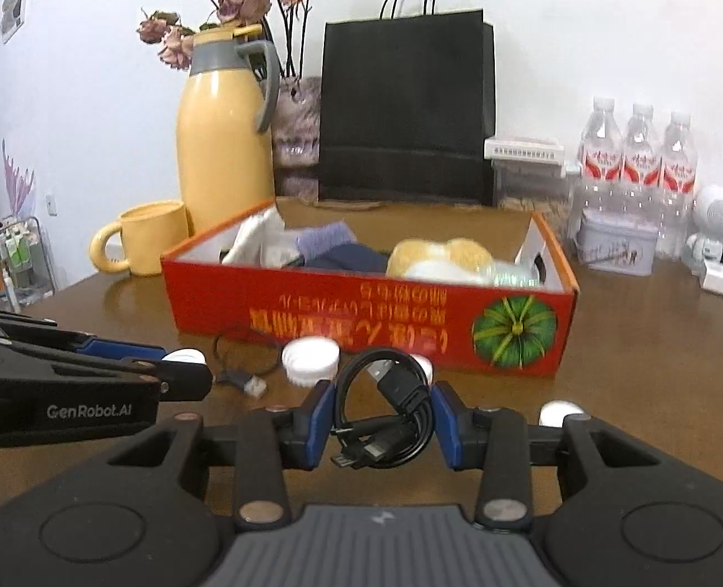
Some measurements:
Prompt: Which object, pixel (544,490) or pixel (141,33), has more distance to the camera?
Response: pixel (141,33)

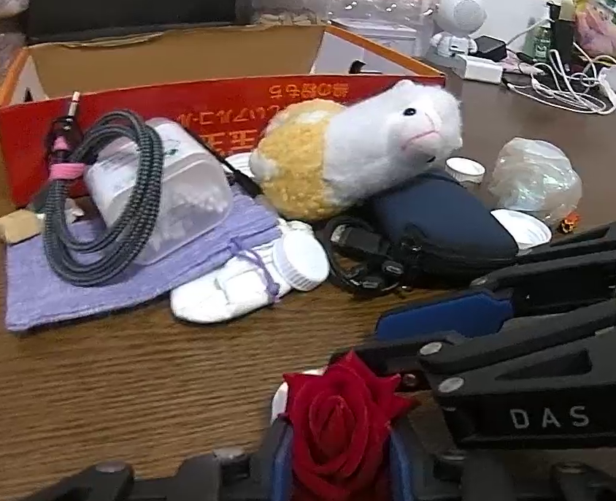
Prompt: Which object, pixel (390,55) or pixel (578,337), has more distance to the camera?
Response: pixel (390,55)

